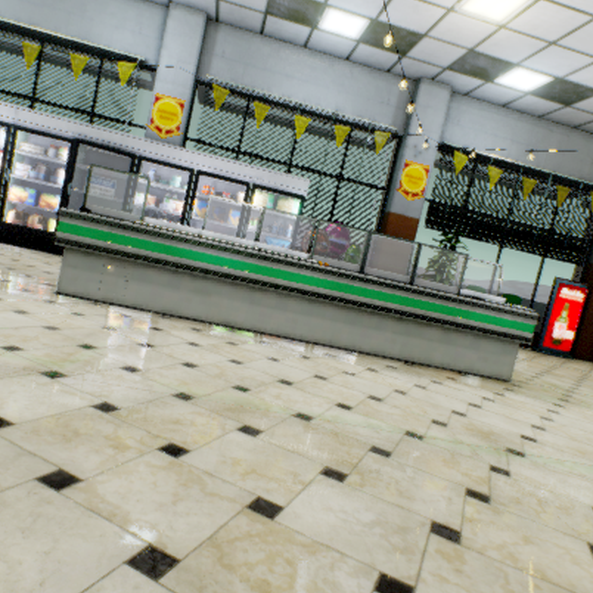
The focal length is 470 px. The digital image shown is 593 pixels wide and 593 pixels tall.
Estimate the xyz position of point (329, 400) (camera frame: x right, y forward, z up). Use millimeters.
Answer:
(197, 2893, -635)

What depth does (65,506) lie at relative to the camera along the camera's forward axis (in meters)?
1.25

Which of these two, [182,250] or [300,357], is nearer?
[300,357]

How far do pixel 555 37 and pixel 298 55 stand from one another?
454 centimetres

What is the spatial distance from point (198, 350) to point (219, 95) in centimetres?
715

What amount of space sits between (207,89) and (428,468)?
9.39 metres

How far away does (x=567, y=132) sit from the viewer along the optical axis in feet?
35.2

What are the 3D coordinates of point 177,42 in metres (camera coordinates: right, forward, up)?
(-2.26, 8.85, 4.81)

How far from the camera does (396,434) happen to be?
8.32 ft

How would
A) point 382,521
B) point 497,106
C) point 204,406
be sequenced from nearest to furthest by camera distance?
point 382,521 → point 204,406 → point 497,106

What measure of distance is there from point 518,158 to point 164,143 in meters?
7.59

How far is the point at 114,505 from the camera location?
1.31m

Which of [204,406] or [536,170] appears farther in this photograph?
[536,170]

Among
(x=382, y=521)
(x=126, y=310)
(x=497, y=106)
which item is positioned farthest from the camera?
(x=497, y=106)

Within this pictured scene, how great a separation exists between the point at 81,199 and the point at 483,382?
7495 mm

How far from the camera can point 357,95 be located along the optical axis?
9819 millimetres

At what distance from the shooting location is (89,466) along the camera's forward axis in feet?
4.85

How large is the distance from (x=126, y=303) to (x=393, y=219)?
683 centimetres

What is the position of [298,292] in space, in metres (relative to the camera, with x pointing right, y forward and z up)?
(0.01, 4.65, 0.04)

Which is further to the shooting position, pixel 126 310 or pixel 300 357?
pixel 126 310

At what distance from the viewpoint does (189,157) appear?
8.25 m

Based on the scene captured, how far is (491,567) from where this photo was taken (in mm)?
1465

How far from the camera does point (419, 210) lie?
33.0 feet
